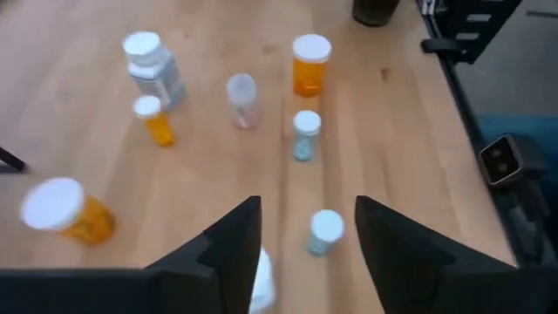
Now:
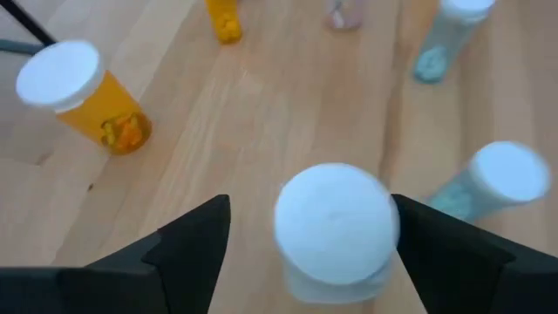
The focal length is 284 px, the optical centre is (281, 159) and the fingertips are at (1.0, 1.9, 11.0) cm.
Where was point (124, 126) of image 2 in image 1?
[94, 224]
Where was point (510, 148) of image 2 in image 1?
[328, 214]
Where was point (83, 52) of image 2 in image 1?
[68, 186]
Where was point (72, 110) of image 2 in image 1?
[69, 227]
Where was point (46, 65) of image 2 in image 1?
[43, 200]
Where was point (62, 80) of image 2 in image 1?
[58, 209]
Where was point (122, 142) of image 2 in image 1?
[94, 237]
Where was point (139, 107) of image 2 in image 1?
[105, 208]
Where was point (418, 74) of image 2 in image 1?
[295, 157]
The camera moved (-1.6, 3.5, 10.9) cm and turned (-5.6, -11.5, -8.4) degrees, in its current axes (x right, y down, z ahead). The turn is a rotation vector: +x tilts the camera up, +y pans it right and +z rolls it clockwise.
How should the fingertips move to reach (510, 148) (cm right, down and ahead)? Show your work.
Match in image 1: (328, 214)
Lens distortion: small
Without the rotation = (328, 214) rotated by (5.6, 11.5, 8.4) degrees = (381, 199)
Shift in x = 381 − 510 = -129 px
Pixels from centre = 381 − 281 = 100 px
Depth = (focal length × move right − pixels from centre × move ahead) ÷ shift = (284 × (-1.6) − 100 × 10.9) ÷ (-129) = (-454.4 − 1090) ÷ (-129) = -1544.4 ÷ (-129) = 12.0 cm
Right of the camera ≈ 9.9 cm
Down from the camera ≈ -0.5 cm
Offset = (right, down, depth) − fingertips = (9.9, -0.5, 12.0) − (1.0, 1.9, 11.0) = (8.9, -2.4, 1.0) cm
Between the fingers? no
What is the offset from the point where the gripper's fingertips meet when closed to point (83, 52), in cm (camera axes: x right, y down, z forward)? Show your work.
Match in image 1: (68, 186)
Lens distortion: small
Without the rotation = (68, 186) rotated by (5.6, 11.5, 8.4) degrees = (147, 133)
Shift in y = 133 − 52 = 81 px
Pixels from centre = 133 − 159 = -26 px
Depth = (focal length × move down − pixels from centre × move ahead) ÷ shift = (284 × 3.5 − (-26) × 10.9) ÷ 81 = (994 − (-283.4)) ÷ 81 = 1277.4 ÷ 81 = 15.8 cm
Right of the camera ≈ -11.2 cm
Down from the camera ≈ -6.1 cm
Offset = (right, down, depth) − fingertips = (-11.2, -6.1, 15.8) − (1.0, 1.9, 11.0) = (-12.2, -8.0, 4.8) cm
Between the fingers? no
